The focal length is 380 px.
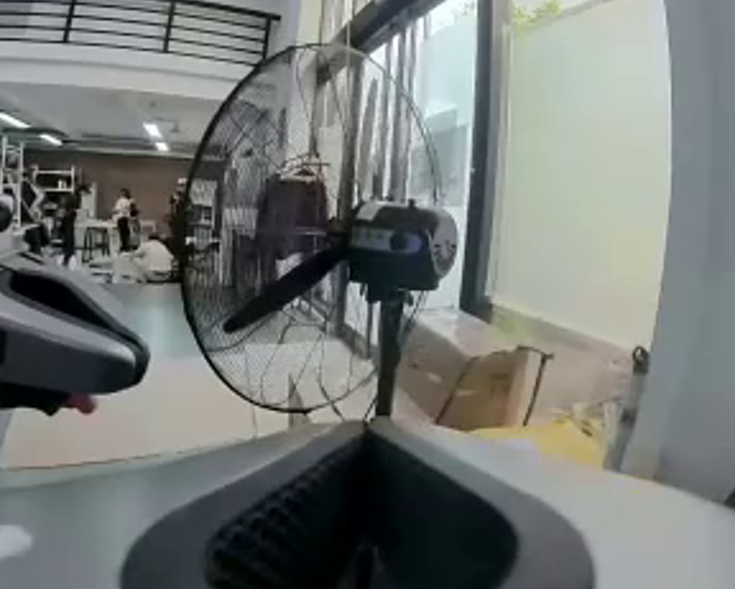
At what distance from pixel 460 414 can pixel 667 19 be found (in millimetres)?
1201

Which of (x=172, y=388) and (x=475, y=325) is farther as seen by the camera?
(x=172, y=388)

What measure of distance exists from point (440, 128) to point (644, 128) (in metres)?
1.104

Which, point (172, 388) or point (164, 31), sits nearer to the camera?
point (172, 388)

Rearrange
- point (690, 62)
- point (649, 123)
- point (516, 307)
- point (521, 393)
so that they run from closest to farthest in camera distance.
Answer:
point (690, 62) → point (649, 123) → point (521, 393) → point (516, 307)

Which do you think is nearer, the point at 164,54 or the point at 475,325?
the point at 475,325

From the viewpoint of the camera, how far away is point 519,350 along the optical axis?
1.222 m

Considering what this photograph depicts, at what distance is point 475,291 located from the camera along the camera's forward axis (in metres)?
1.671

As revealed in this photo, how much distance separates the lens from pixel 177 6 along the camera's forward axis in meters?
3.494

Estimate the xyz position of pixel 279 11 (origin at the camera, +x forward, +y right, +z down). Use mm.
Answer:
(3922, -1100, -3448)

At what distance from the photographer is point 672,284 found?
0.718 meters

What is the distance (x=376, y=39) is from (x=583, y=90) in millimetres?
1821

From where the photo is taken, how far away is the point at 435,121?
1928 millimetres

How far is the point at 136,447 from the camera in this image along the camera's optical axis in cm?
153.0

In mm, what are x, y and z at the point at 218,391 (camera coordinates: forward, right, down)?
(2122, -838, 562)

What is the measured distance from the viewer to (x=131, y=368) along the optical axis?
0.542ft

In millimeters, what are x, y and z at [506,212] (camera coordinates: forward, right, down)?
(1555, 589, -335)

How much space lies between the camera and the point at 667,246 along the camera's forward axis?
0.720 metres

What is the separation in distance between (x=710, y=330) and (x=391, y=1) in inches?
97.44

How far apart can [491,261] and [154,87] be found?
163.39 inches

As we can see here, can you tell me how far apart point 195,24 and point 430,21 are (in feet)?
11.050

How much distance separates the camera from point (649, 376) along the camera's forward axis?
2.549 ft

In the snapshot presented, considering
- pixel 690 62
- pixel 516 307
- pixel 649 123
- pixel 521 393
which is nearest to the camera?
pixel 690 62
